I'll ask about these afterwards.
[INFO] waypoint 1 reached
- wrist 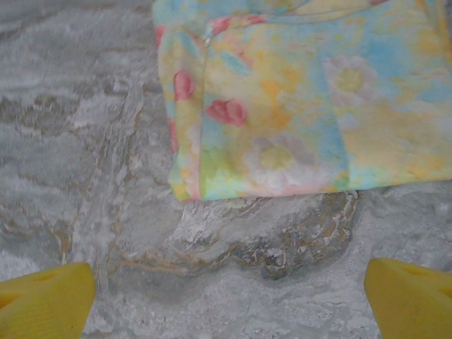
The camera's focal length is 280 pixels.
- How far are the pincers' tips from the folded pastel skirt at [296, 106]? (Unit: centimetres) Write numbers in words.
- sixteen centimetres
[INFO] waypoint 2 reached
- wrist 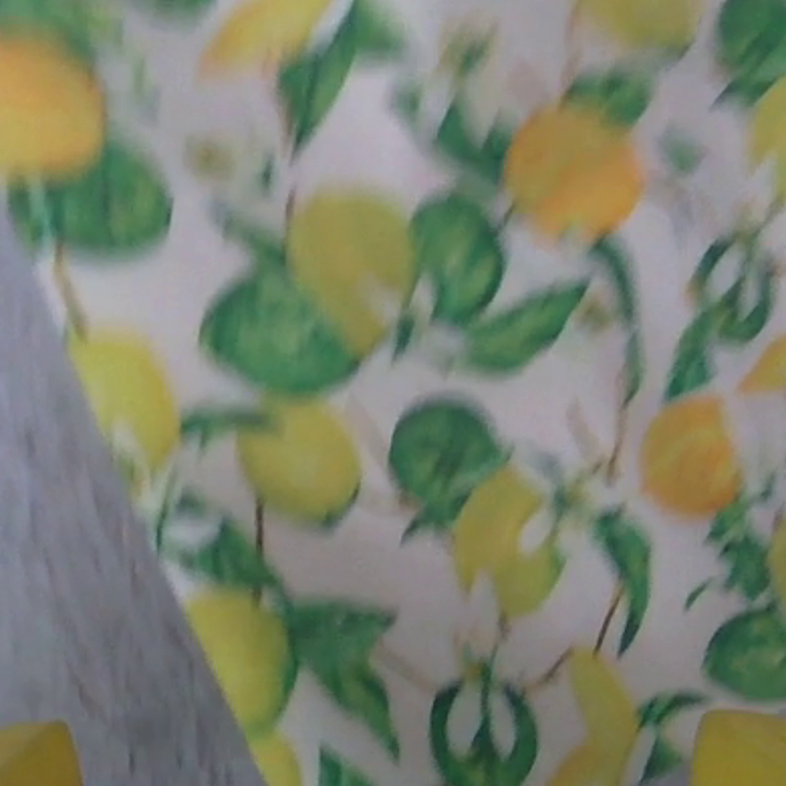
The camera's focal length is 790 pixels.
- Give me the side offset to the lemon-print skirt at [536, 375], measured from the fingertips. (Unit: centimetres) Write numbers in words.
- three centimetres to the right
